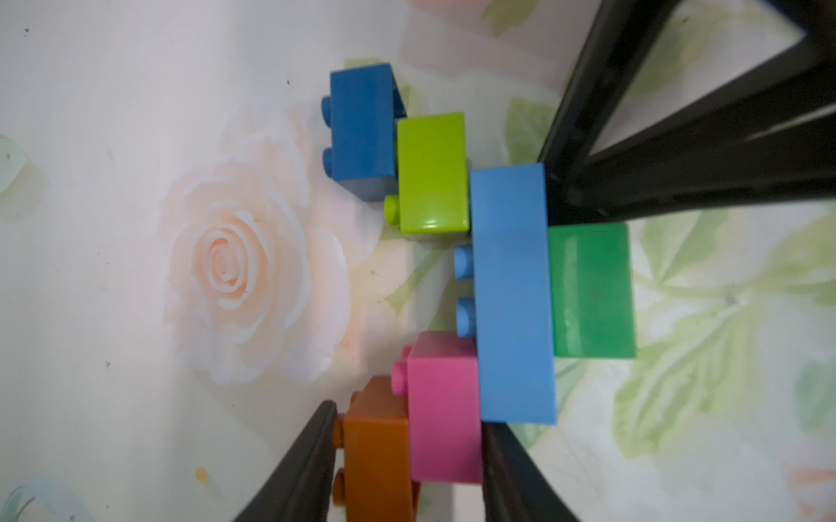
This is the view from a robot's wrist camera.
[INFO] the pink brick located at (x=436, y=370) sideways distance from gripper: 0.8 cm right
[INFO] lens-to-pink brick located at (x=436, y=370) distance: 8.2 cm
